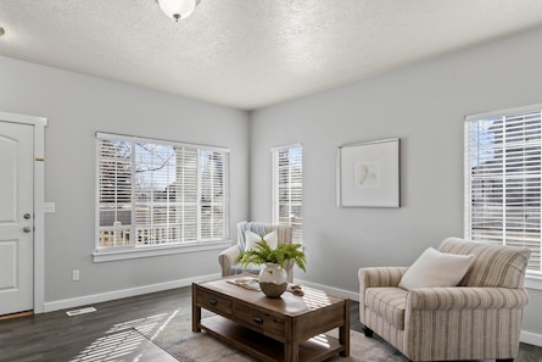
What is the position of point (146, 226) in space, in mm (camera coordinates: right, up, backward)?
(-1668, -602, -4499)

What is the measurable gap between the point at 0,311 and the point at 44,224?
0.96 metres

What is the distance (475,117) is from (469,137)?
19cm

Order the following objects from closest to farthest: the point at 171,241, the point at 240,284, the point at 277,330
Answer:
the point at 277,330 < the point at 240,284 < the point at 171,241

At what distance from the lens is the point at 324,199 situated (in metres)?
4.84

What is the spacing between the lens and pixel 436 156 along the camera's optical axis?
391 centimetres

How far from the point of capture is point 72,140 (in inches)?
150

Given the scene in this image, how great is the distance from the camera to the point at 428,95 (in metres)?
4.01

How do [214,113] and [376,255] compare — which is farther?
[214,113]

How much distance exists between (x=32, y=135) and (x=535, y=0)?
4579mm

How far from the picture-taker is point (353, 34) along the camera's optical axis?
3336 mm

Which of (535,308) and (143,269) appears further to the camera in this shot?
(143,269)

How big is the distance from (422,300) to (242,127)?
3.96 meters

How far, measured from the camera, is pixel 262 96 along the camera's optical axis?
5.12 m

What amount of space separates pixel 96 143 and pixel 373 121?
3.31 m

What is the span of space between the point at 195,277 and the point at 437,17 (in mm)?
4092

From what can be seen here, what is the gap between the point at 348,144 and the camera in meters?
4.62

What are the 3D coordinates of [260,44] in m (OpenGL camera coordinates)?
(-0.13, 1.29, -3.43)

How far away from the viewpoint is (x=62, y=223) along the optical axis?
3703 mm

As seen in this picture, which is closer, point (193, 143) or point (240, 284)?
point (240, 284)

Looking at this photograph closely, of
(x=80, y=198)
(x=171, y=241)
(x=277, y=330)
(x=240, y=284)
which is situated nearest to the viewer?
(x=277, y=330)

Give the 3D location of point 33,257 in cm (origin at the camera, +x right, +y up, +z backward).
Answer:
(-255, -82, -345)

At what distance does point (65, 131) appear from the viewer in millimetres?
3770
